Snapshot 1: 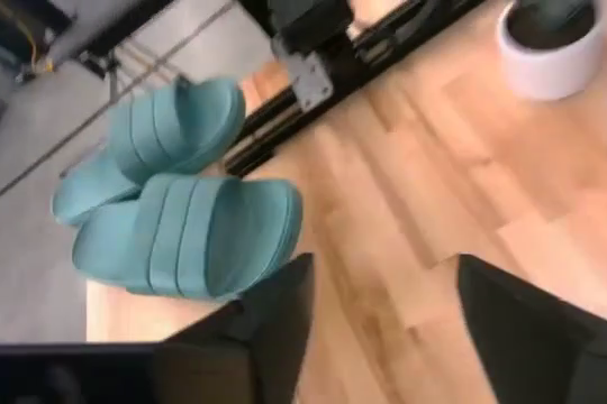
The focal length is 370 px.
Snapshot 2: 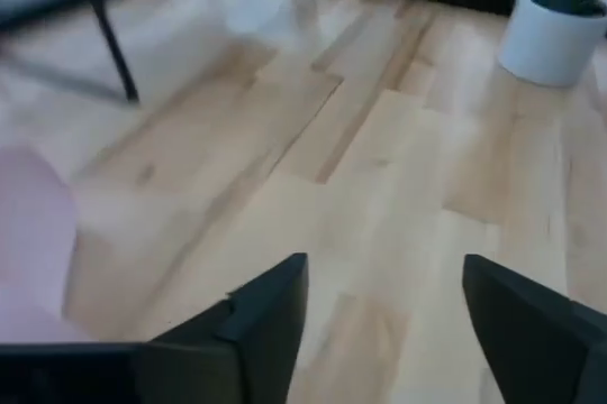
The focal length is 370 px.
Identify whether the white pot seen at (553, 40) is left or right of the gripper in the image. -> Right.
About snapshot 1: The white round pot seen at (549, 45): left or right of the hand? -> Right.
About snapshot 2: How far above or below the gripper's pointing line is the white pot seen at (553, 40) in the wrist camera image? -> 0.089 metres up.
